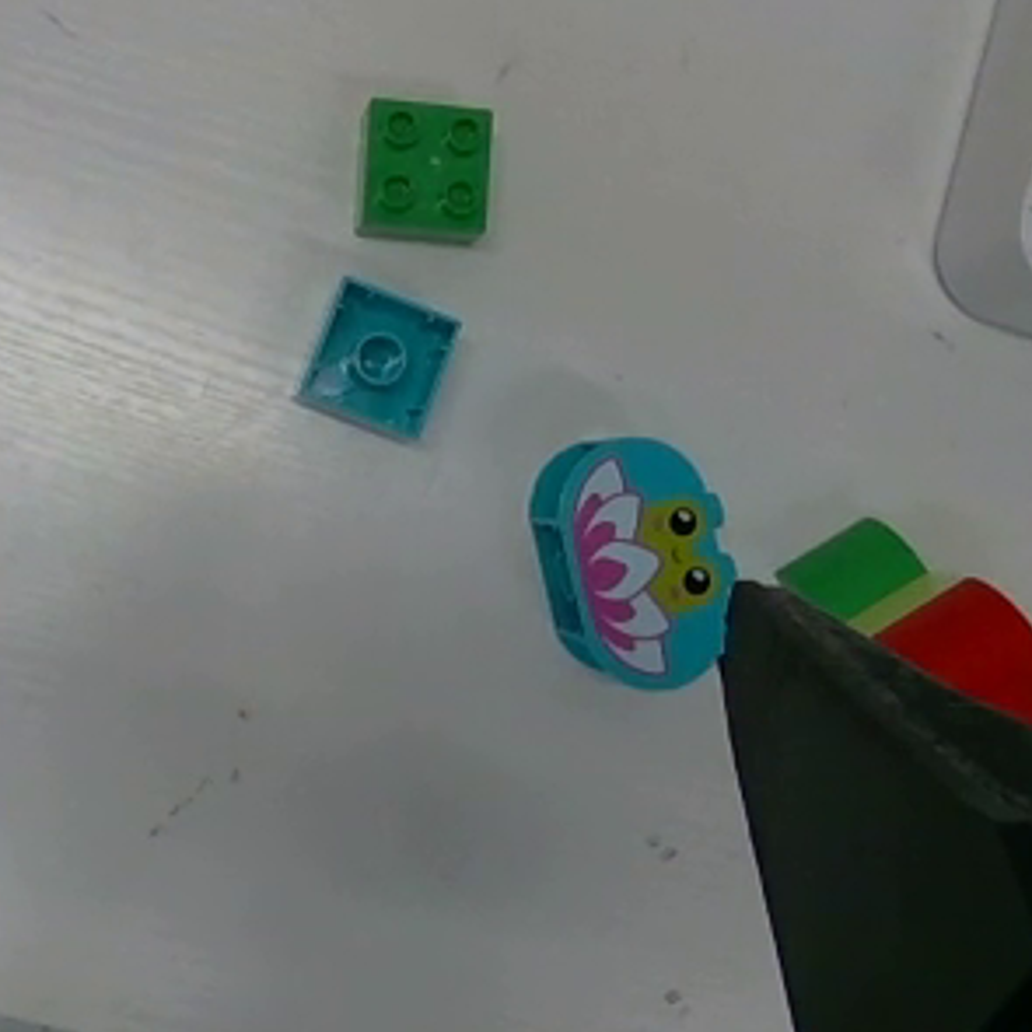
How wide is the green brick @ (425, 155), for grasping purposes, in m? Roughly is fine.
0.03 metres

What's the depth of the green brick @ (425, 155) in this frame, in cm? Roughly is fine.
34 centimetres

